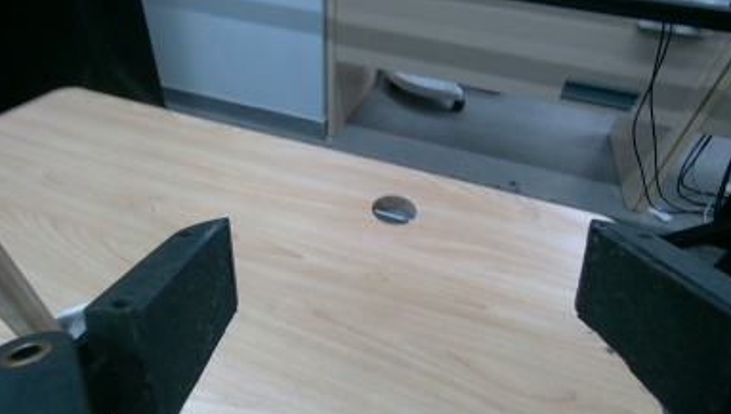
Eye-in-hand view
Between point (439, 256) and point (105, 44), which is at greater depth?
Point (105, 44)
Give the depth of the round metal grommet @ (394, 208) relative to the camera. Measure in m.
About 0.466 meters
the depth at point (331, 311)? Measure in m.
About 0.355 meters
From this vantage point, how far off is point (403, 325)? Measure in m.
About 0.350 meters
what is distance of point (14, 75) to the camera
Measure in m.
About 1.465 meters
